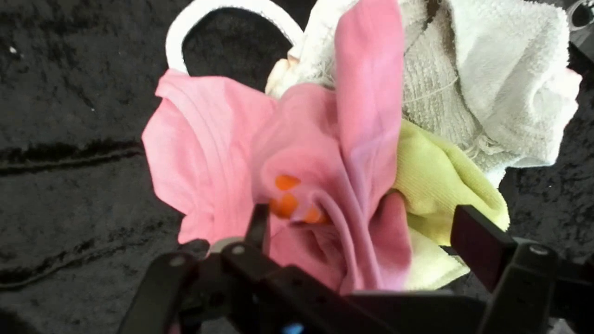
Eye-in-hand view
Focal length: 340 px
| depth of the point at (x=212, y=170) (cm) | 26.3 |
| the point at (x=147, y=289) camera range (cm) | 9.5 |
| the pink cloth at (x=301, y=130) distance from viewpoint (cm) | 18.4 |
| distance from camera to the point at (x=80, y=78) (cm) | 29.7 |
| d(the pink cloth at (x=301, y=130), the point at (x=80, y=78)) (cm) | 23.1 |
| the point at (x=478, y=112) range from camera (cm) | 23.7 |
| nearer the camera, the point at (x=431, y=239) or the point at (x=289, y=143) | point at (x=289, y=143) |
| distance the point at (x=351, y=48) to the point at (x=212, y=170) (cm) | 14.4 |
